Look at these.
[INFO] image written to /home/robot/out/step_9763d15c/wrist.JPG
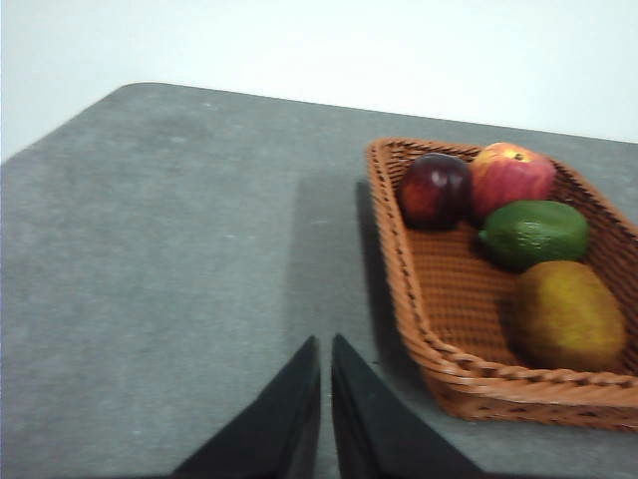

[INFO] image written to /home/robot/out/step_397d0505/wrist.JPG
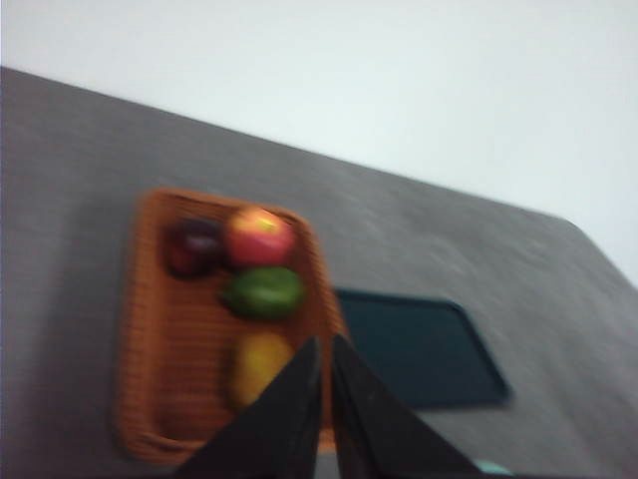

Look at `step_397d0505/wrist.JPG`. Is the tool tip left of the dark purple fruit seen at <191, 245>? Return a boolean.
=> False
